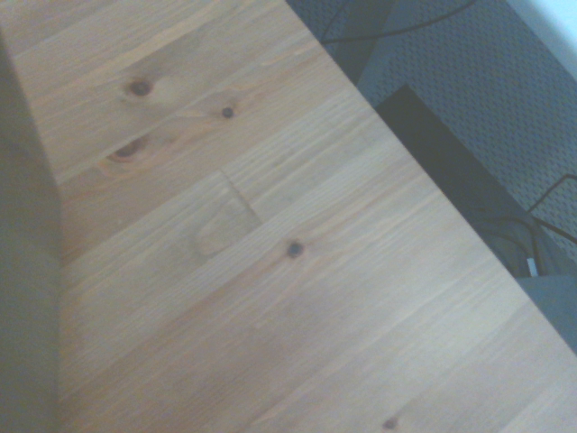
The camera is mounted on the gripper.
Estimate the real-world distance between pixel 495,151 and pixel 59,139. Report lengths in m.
Looks like 1.173 meters.
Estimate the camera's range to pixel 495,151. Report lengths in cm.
Looks like 132.5 centimeters.
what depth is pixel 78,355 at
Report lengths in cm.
About 32.3 centimeters from the camera.
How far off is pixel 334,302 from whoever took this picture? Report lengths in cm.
About 35.0 centimeters from the camera.
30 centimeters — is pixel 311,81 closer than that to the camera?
No
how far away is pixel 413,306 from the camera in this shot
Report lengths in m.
0.356 meters from the camera.
